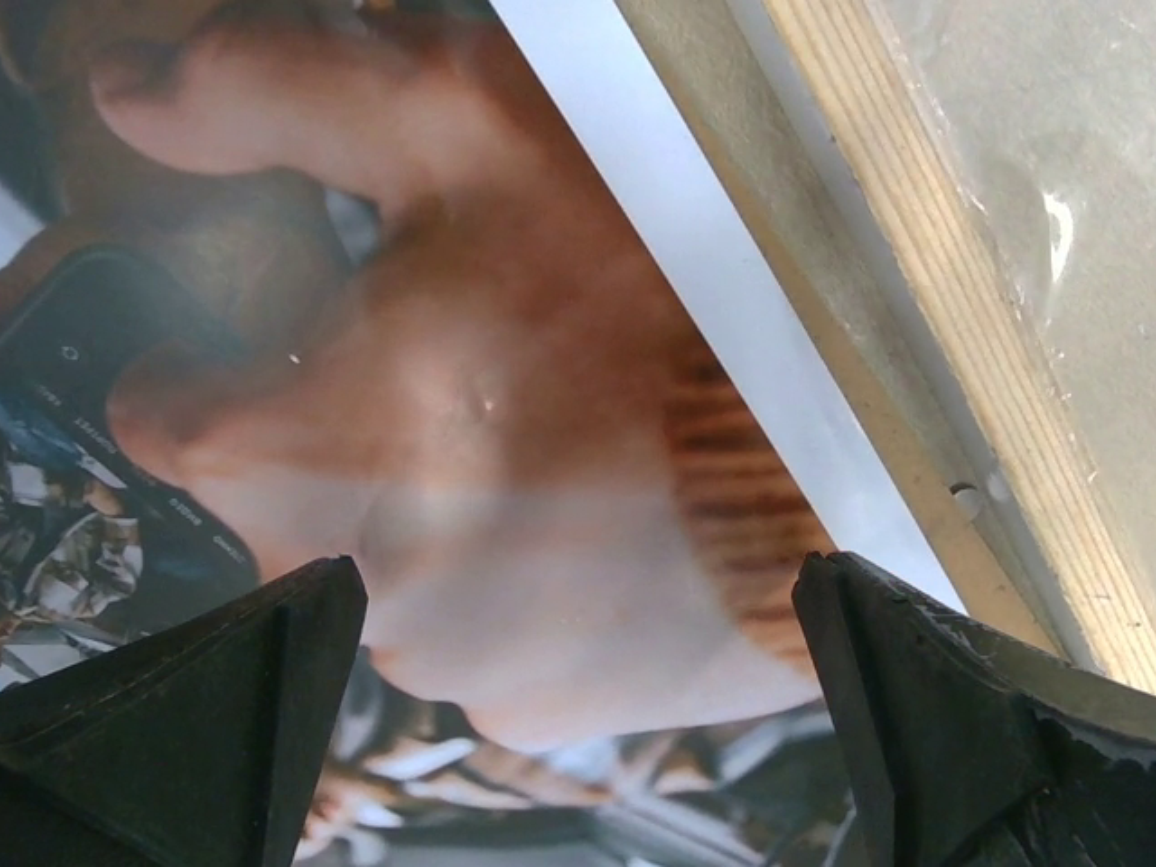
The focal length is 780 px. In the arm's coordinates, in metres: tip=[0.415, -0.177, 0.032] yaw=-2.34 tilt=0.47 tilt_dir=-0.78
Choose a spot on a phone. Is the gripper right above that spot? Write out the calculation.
Phone: pixel (33, 555)
Where the gripper would land: (588, 548)
Error right in the picture ≈ -0.110 m
Error up in the picture ≈ 0.000 m
Picture right, in the arm's axes = (cos(yaw), sin(yaw)) = (cos(-2.34), sin(-2.34)) = (-0.696, -0.718)
Picture up, in the arm's axes = (-sin(yaw), cos(yaw)) = (0.718, -0.696)
Move = error right × picture right + error up × picture up = -0.110 × (-0.696, -0.718) + 0.000 × (0.718, -0.696) = (0.077, 0.079) m
Target = tip + move = (0.415, -0.177) + (0.077, 0.079) = (0.492, -0.098) m
Distance to move = √(0.077² + 0.079²) = 0.110 m
Lined up (within 0.02 m)? 0.110 ≥ 0.02, so no
